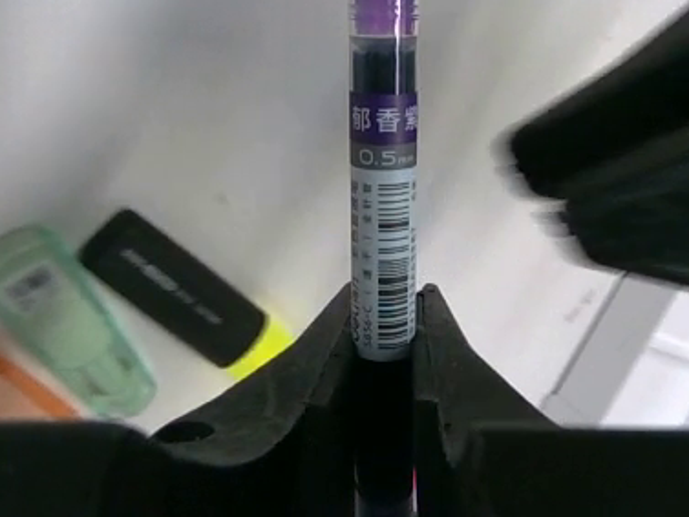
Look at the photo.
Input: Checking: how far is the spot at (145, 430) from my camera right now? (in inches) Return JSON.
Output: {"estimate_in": 11.5}
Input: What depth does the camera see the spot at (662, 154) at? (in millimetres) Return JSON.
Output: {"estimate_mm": 103}
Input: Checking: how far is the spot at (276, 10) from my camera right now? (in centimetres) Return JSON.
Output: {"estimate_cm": 23.7}
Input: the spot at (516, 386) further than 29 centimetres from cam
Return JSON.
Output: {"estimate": true}
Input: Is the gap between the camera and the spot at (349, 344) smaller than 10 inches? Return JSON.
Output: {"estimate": true}
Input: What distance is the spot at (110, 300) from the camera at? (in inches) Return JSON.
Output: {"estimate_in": 10.0}
